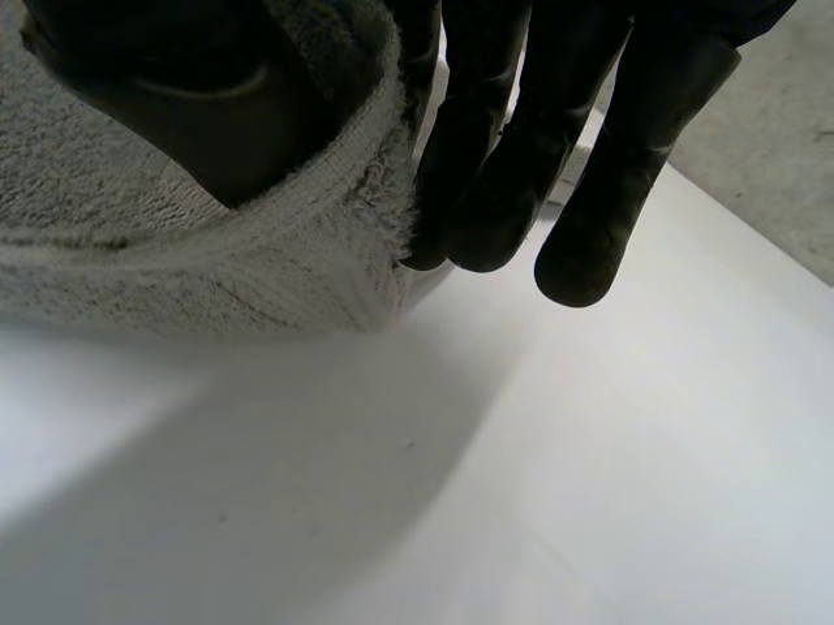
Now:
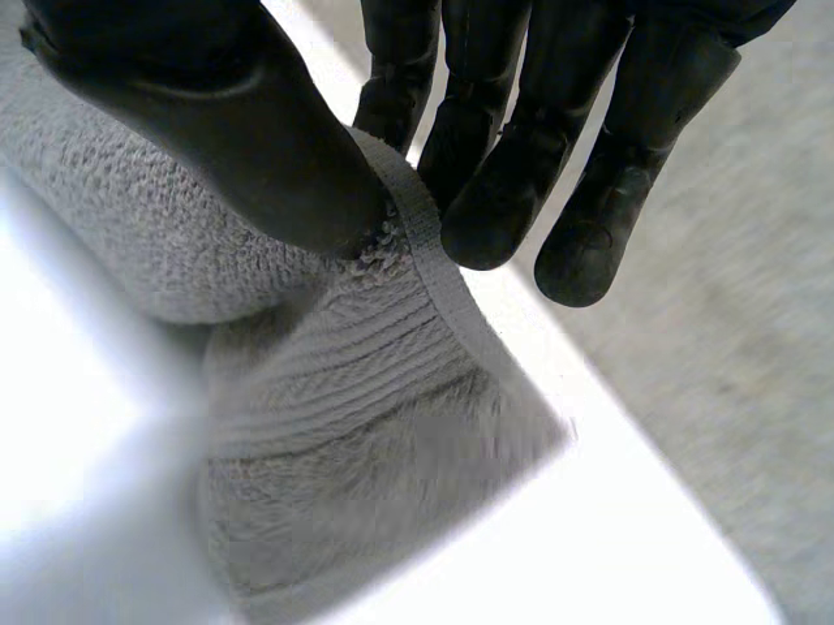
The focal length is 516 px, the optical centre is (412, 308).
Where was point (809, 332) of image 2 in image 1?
out of view
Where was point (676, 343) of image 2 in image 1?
[759, 104]
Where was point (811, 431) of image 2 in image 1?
out of view
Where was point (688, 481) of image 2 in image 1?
[793, 249]
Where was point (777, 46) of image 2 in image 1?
out of view
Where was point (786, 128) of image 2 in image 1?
out of view
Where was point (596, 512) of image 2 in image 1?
[716, 278]
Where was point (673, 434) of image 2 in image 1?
[769, 205]
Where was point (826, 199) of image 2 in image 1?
out of view
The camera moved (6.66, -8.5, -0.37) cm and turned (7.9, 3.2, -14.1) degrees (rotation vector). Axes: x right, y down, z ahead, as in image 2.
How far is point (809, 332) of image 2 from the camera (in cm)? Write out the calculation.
Match in image 1: out of view, so can't triangulate
Estimated depth ≈ 49.9 cm
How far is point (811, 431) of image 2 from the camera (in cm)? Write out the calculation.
Match in image 1: out of view, so can't triangulate
Estimated depth ≈ 51.4 cm
